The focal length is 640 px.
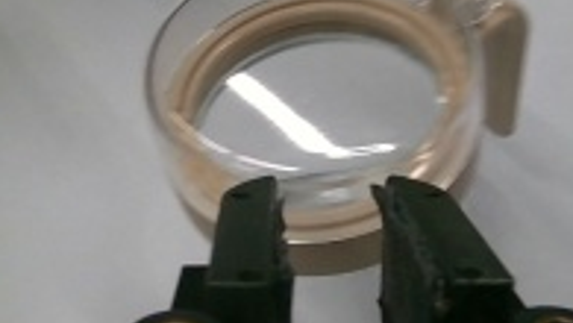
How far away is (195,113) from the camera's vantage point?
162 mm

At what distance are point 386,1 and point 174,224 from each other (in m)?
0.127

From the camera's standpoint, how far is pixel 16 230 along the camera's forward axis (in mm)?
262

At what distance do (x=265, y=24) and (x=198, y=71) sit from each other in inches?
0.93

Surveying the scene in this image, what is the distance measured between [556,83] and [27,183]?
0.226 meters

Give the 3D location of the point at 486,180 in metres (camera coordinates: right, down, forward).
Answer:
(0.075, 0.007, 0.243)

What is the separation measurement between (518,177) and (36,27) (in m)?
0.246

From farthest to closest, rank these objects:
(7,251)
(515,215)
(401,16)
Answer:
(7,251)
(515,215)
(401,16)

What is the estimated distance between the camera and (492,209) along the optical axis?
0.773 ft

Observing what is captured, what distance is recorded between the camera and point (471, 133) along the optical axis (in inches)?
5.80

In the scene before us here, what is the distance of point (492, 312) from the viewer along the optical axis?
72mm

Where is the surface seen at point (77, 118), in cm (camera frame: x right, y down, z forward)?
(-9.5, -1.9, 29.1)

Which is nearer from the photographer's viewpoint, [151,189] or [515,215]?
[515,215]

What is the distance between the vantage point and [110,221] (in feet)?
0.845

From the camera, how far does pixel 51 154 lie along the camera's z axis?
282mm

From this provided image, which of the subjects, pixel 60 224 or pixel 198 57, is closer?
pixel 198 57

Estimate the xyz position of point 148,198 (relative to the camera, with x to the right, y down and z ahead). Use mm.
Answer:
(-57, 15, 261)

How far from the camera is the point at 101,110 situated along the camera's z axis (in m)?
0.292

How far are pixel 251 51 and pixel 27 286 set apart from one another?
140 mm

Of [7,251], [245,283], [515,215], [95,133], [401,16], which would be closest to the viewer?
[245,283]

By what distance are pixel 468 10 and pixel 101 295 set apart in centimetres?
16.5

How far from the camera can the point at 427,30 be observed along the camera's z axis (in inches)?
6.36
